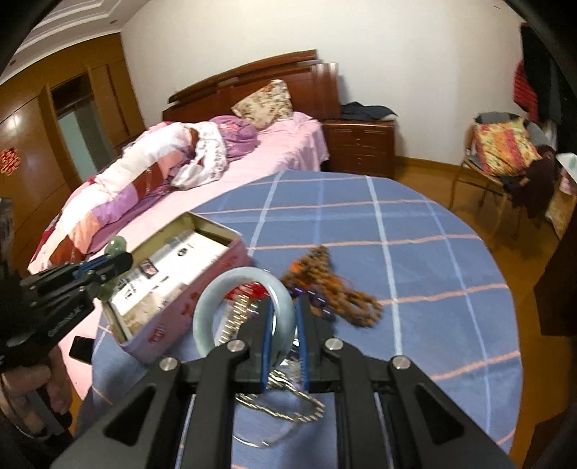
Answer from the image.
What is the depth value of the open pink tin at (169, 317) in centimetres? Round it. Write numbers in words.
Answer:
Twenty centimetres.
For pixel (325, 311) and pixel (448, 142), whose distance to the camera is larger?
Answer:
Pixel (448, 142).
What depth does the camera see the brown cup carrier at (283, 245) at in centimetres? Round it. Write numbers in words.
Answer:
Brown cup carrier not visible.
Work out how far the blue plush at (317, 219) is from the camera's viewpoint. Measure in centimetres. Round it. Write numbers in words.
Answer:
Not in the image.
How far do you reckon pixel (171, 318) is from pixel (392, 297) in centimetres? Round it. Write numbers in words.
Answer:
Twenty-four centimetres.
